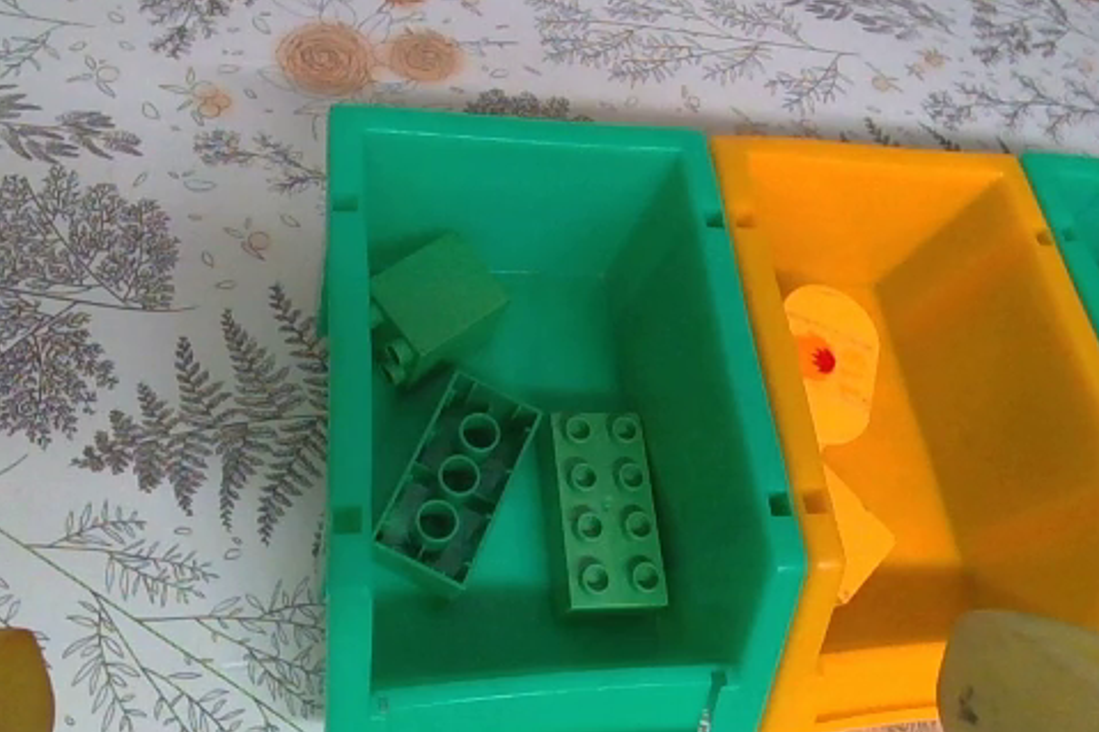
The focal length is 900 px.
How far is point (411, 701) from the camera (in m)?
0.227
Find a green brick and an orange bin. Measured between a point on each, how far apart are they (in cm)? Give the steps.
Green brick: at (609, 567), depth ≈ 27.6 cm
Orange bin: at (1001, 462), depth ≈ 30.7 cm
Offset in the image plane ≈ 14.4 cm
Depth offset = 30.7 − 27.6 = 3.1 cm
Distance = √(offset in the image plane² + depth offset²) = √(14.4² + 3.1²) = 14.7 cm
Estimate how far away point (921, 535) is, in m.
0.324
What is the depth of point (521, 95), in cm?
38.5
